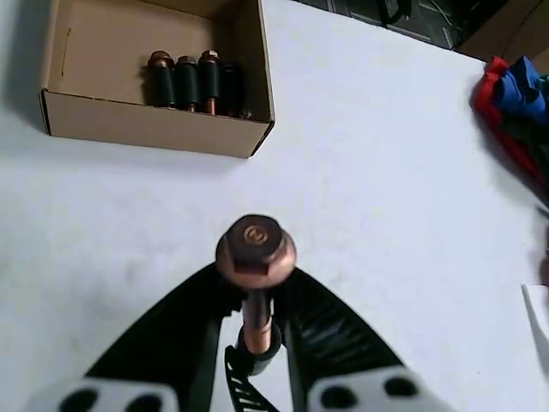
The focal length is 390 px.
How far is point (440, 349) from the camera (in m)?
0.331
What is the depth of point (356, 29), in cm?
47.9
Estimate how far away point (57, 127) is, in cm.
26.6
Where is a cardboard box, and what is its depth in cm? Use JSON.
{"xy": [101, 42], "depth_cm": 32.1}
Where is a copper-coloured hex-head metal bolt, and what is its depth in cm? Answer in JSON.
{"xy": [256, 251], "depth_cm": 11.1}
